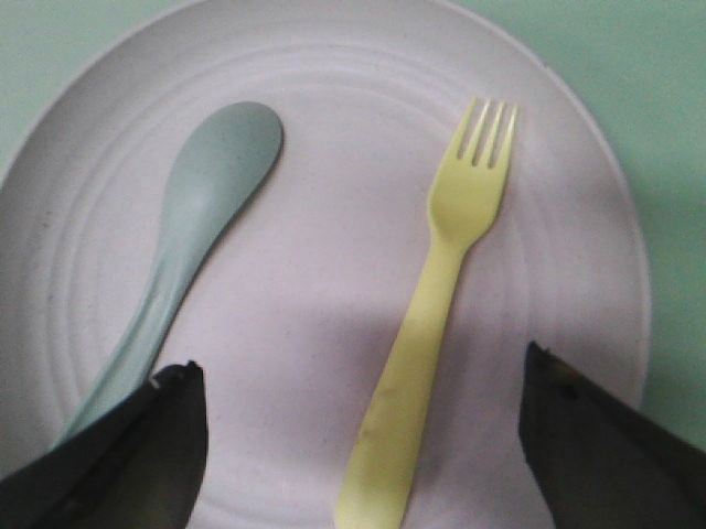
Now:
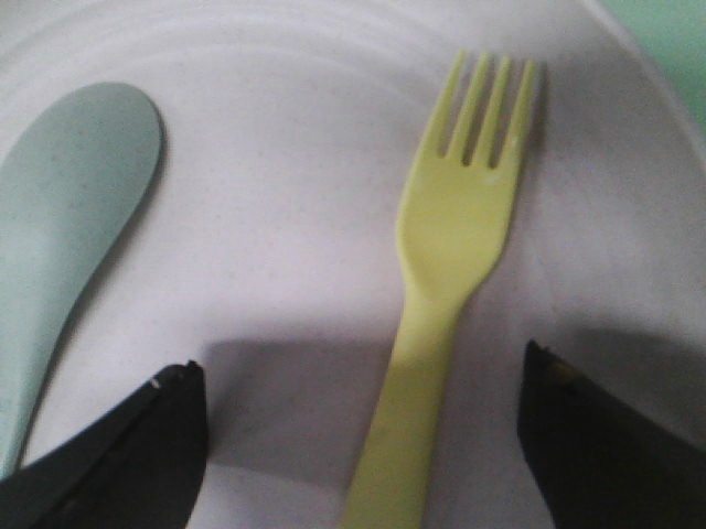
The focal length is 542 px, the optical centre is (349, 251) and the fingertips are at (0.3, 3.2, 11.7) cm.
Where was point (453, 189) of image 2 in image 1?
[465, 178]
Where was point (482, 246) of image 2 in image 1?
[481, 213]
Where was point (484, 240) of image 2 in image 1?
[484, 208]
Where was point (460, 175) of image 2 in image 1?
[470, 171]
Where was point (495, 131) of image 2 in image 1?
[493, 146]
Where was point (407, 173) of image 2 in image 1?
[437, 167]
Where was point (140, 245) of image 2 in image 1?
[261, 202]
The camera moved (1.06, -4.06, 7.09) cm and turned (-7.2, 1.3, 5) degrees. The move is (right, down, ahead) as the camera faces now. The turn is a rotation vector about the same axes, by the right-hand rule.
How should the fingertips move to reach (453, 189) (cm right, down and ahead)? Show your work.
Match in image 1: (465, 178)
Lens distortion: small
With the camera's turn undone = (465, 178) rotated by (7.2, -1.3, -5) degrees = (445, 98)
Disparity in y = 98 − 189 = -91 px
Pixels from centre = 98 − 251 = -153 px
Depth = (focal length × move down − pixels from centre × move ahead) / disparity = (542 × (-4.06) − (-153) × 7.09) / (-91) = (-2200.52 − (-1084.77)) / (-91) = -1115.75 / (-91) = 12.3 cm
Right of the camera = (x − centre x) × depth / focal length = (453 − 349) × 12.3 / 542 = 2.4 cm
Down from the camera = (y − centre y) × depth / focal length = (189 − 251) × 12.3 / 542 = -1.4 cm
Offset = (right, down, depth) − fingertips = (2.4, -1.4, 12.3) − (0.3, 3.2, 11.7) = (2.1, -4.6, 0.6) cm
Would the fingertips close on that exact spot? no
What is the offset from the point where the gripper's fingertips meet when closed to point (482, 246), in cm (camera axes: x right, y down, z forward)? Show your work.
Match in image 1: (481, 213)
Lens distortion: small
With the camera's turn undone = (481, 213) rotated by (7.2, -1.3, -5) degrees = (463, 133)
Disparity in y = 133 − 246 = -113 px
Pixels from centre = 133 − 251 = -118 px
Depth = (focal length × move down − pixels from centre × move ahead) / disparity = (542 × (-4.06) − (-118) × 7.09) / (-113) = (-2200.52 − (-836.62)) / (-113) = -1363.9 / (-113) = 12.1 cm
Right of the camera = (x − centre x) × depth / focal length = (482 − 349) × 12.1 / 542 = 3.0 cm
Down from the camera = (y − centre y) × depth / focal length = (246 − 251) × 12.1 / 542 = -0.1 cm
Offset = (right, down, depth) − fingertips = (3.0, -0.1, 12.1) − (0.3, 3.2, 11.7) = (2.7, -3.3, 0.4) cm
Would the fingertips close on that exact spot? no
